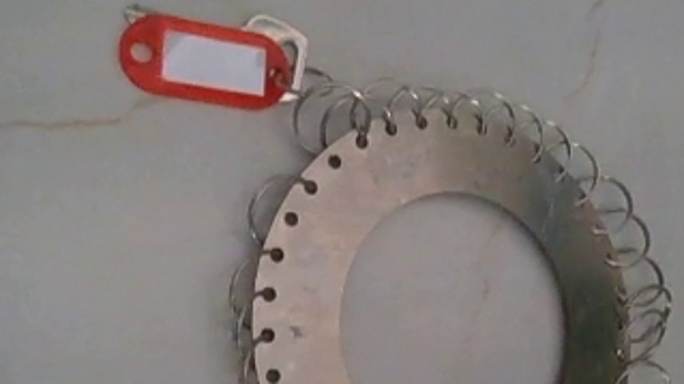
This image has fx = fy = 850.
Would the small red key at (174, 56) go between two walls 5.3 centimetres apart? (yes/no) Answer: yes
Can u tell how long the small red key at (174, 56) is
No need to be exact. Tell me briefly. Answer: 5 centimetres or so.
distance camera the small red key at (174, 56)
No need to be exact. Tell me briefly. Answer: 24 centimetres.
